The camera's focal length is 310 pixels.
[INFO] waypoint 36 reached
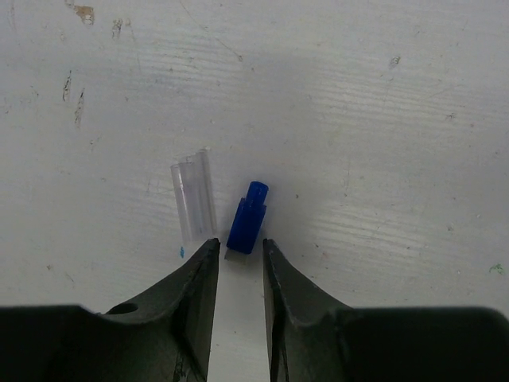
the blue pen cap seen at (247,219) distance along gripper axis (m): 0.008
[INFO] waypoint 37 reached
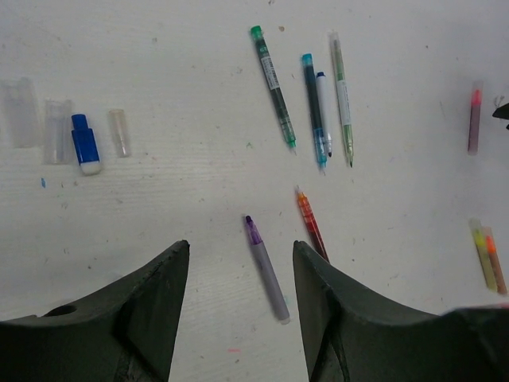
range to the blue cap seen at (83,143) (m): 0.205
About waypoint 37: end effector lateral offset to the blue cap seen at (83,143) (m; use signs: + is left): 0.108
